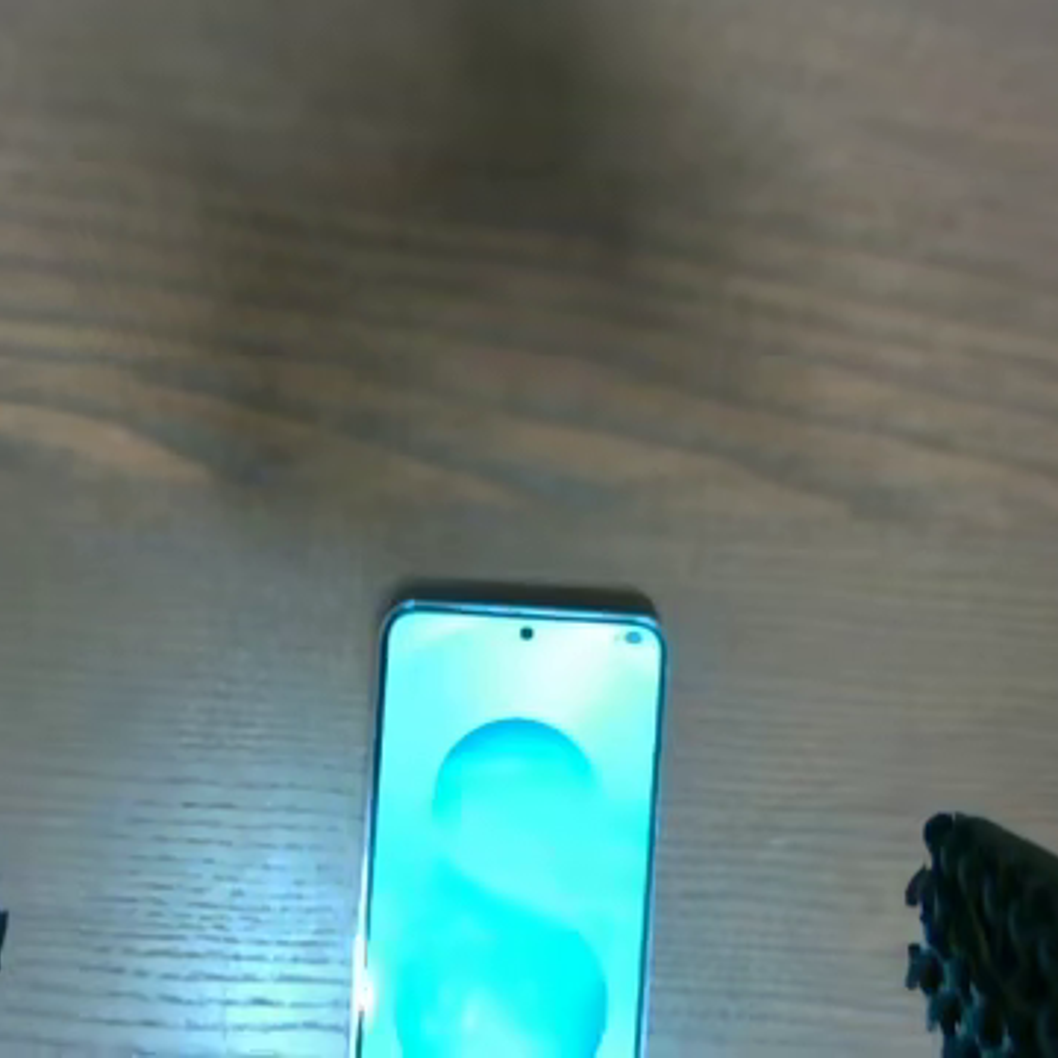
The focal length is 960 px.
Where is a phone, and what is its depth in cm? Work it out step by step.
Position in the image: (504, 912)
Edges: (372, 817), (654, 833)
Span in pixels = √((654 - 372)² + (833 - 817)²) = 282 px
True span ≈ 6.8 cm
Distance from the camera = focal length × true span / span in pixels = 960 × 6.8 / 282 = 23.1 cm
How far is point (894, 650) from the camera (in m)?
0.244
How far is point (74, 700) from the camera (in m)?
0.229
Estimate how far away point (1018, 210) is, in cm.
24.9
